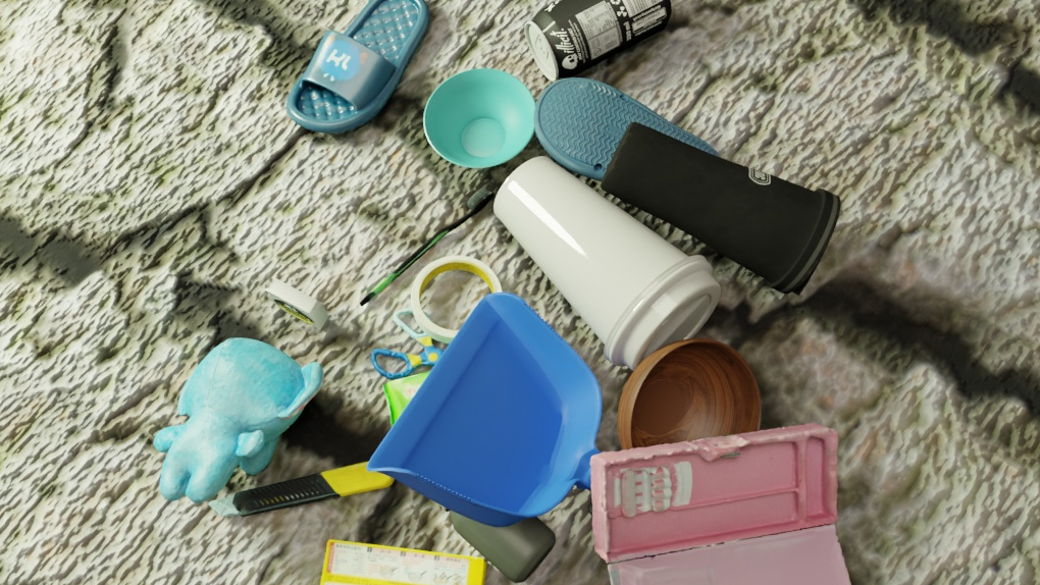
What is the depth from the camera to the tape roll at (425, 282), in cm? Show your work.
Opposite edges: (486, 263), (420, 329)
True size parallel to the image plane ~ 9.6 cm
Apparent size = sqrt((486 - 420)**2 + (329 - 263)**2) = 93 px
Focal length ~ 940 px
Depth = focal length * true size / apparent size = 940 * 9.6 / 93 = 97.0 cm
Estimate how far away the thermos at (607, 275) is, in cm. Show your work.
Opposite edges: (534, 157), (680, 340)
True size parallel to the image plane ~ 23.0 cm
Apparent size = sqrt((680 - 534)**2 + (340 - 157)**2) = 234 px
Depth = focal length * true size / apparent size = 940 * 23.0 / 234 = 92.4 cm
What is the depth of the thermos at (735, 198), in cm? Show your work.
Opposite edges: (617, 148), (824, 251)
True size parallel to the image plane ~ 22.4 cm
Apparent size = sqrt((824 - 617)**2 + (251 - 148)**2) = 231 px
Depth = focal length * true size / apparent size = 940 * 22.4 / 231 = 91.2 cm
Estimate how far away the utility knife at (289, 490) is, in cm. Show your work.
Opposite edges: (212, 508), (386, 474)
True size parallel to the image plane ~ 17.4 cm
Apparent size = sqrt((386 - 212)**2 + (508 - 474)**2) = 177 px
Depth = focal length * true size / apparent size = 940 * 17.4 / 177 = 92.4 cm
